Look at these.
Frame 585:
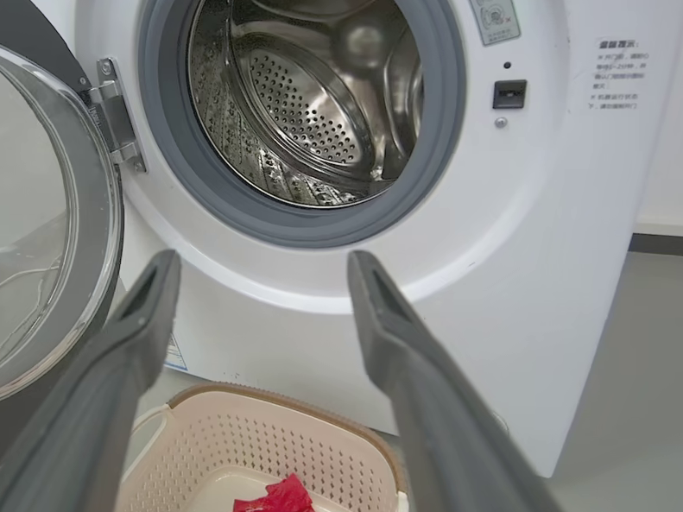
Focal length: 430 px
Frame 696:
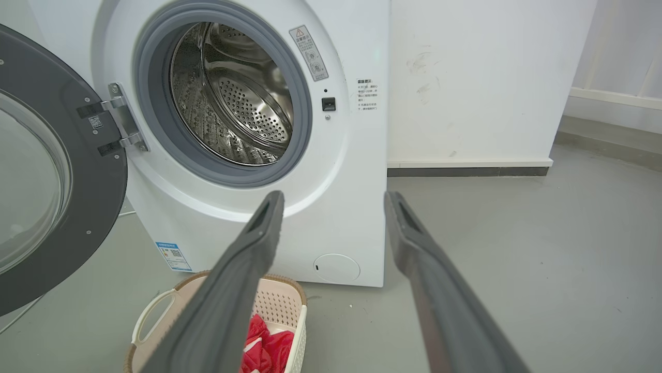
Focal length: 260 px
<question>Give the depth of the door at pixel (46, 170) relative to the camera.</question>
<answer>As far as I can tell, the door at pixel (46, 170) is 402 mm from the camera.</answer>
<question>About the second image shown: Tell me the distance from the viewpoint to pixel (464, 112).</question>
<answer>The range from the camera to pixel (464, 112) is 948 mm.</answer>
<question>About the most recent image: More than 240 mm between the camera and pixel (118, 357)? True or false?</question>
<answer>true</answer>
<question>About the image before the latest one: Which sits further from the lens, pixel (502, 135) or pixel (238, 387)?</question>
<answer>From the camera's viewpoint, the farther of pixel (238, 387) and pixel (502, 135) is pixel (238, 387).</answer>
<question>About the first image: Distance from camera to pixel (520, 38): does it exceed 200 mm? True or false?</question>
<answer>true</answer>
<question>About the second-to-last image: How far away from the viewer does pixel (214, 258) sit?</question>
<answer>The image puts pixel (214, 258) at a depth of 558 mm.</answer>
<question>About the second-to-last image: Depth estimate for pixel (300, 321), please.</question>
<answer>Pixel (300, 321) appears at a camera distance of 548 mm.</answer>
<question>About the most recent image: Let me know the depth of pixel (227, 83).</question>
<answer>Along the camera's viewing axis, pixel (227, 83) is 832 mm out.</answer>
